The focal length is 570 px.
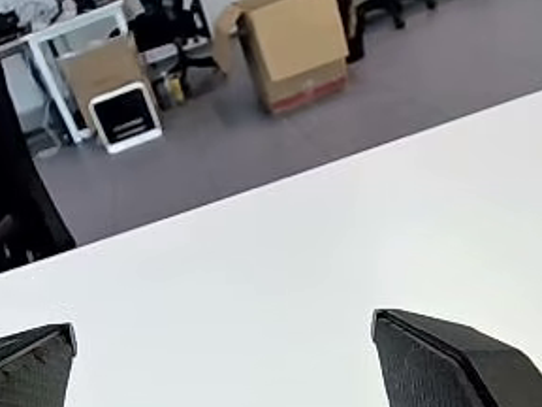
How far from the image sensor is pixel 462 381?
0.070m

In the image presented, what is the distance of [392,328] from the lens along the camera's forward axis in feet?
0.309

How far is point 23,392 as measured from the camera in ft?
0.242

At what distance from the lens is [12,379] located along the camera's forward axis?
71mm

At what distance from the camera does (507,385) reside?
0.222 ft
